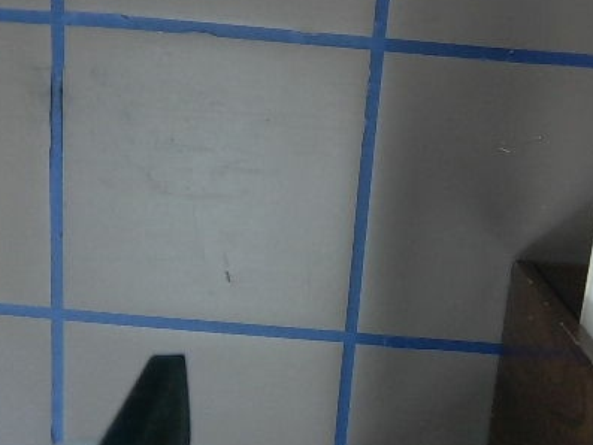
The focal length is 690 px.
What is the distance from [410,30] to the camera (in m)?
0.50

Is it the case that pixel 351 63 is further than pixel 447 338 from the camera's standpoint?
No

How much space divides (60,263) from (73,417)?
13.3 cm

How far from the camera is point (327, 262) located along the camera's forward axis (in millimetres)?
552

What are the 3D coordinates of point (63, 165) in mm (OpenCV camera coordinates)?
(-181, -45, 549)

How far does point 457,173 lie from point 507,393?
175 mm

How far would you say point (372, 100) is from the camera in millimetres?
519

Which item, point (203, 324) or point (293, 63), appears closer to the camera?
point (293, 63)

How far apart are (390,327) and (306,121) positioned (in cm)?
17.9

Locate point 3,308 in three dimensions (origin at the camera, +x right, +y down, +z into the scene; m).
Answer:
(-0.236, 0.069, 0.583)

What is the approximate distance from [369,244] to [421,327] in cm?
8.1

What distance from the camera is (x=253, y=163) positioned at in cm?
53.7

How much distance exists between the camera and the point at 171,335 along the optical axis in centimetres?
57.7

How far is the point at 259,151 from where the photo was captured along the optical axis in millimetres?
535

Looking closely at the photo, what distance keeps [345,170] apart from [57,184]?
8.89 inches

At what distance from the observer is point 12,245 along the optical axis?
56.9cm

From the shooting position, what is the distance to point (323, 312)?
563mm

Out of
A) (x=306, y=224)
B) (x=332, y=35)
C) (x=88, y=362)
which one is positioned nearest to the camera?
(x=332, y=35)

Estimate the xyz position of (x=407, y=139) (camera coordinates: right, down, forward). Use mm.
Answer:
(85, -64, 524)

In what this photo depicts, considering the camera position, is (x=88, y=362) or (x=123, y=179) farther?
(x=88, y=362)

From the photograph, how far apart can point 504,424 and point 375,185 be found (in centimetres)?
21.2

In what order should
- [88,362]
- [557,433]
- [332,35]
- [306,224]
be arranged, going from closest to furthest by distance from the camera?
[557,433] → [332,35] → [306,224] → [88,362]

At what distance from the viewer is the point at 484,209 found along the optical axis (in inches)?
20.97
